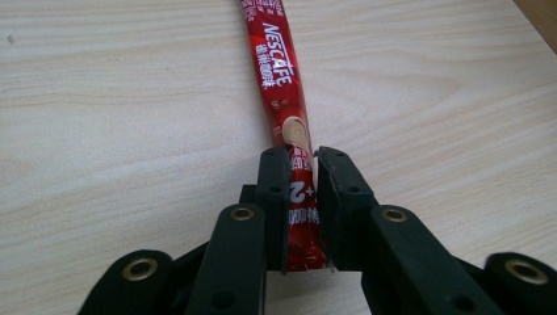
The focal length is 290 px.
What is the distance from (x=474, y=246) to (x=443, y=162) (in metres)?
0.04

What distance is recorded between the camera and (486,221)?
12.2 centimetres

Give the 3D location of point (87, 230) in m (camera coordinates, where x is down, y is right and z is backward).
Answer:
(0.026, -0.069, -0.103)

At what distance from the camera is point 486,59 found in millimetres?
163

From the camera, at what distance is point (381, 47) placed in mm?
157

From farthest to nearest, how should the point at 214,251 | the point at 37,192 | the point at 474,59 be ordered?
the point at 474,59 → the point at 37,192 → the point at 214,251

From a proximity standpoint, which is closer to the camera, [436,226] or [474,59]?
[436,226]

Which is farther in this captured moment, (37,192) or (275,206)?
(37,192)

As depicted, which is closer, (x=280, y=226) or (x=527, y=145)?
(x=280, y=226)

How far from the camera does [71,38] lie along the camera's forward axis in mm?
135

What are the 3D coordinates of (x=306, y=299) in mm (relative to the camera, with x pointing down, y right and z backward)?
(51, 10, -102)

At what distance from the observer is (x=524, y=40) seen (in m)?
0.17

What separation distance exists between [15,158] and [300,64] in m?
0.13

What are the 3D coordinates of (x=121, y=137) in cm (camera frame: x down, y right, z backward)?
(-0.9, -6.5, -11.8)

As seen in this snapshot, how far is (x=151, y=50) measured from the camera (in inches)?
5.41

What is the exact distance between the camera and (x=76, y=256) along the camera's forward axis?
0.324 feet

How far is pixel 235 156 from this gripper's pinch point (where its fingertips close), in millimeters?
30

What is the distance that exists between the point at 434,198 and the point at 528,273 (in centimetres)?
7.0

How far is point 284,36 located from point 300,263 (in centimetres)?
9.5

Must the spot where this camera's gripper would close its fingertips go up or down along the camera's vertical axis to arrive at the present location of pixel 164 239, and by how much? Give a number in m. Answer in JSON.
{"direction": "down", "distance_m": 0.023}

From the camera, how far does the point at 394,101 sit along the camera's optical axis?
0.468ft

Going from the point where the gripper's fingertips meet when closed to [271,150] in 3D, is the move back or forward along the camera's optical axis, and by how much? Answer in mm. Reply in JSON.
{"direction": "back", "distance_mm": 21}

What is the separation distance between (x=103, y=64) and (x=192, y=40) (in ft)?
0.14

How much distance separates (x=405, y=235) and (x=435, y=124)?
0.10 m

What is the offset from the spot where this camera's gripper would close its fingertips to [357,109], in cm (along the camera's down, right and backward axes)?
(-3.1, 2.9, -2.5)

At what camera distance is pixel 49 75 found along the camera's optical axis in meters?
0.13

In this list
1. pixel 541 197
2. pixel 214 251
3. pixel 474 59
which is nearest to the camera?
pixel 214 251
